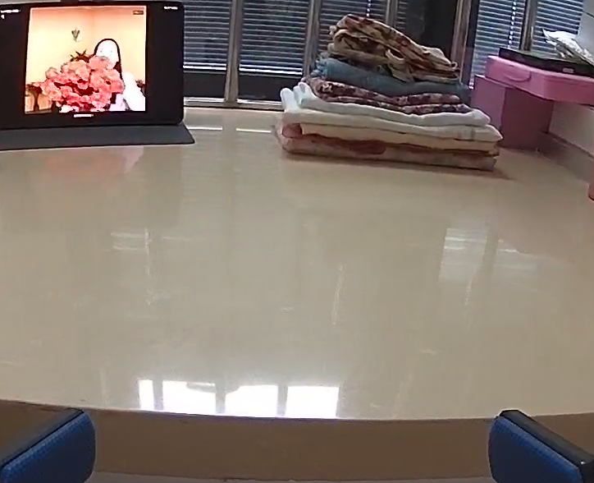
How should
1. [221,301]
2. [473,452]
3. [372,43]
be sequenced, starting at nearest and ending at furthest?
[473,452]
[221,301]
[372,43]

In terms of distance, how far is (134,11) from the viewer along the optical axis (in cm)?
84.7

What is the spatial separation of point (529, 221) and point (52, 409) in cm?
49.7

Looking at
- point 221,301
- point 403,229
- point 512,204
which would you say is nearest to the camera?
point 221,301

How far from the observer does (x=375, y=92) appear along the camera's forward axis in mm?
772

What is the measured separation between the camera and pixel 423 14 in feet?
3.507

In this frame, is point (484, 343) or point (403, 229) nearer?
point (484, 343)

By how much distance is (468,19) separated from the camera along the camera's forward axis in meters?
1.017

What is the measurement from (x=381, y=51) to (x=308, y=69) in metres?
0.270

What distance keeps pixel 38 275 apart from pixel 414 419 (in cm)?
27.3

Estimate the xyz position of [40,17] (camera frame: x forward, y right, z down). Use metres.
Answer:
(0.806, -0.374, -0.331)

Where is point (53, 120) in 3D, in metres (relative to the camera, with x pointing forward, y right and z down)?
(0.820, -0.346, -0.175)

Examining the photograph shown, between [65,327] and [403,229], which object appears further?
[403,229]

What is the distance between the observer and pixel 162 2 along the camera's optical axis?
859 mm

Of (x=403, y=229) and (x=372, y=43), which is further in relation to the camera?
(x=372, y=43)

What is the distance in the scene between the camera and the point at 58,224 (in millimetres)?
494

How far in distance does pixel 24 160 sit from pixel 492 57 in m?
0.778

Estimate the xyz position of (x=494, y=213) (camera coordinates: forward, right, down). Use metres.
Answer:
(0.617, 0.205, -0.030)

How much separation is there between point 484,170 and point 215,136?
364mm

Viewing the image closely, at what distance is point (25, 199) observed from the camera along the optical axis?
54.9 cm

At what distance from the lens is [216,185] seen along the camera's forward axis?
630 mm

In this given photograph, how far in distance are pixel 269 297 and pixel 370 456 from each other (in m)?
0.142

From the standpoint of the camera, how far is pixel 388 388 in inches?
12.61
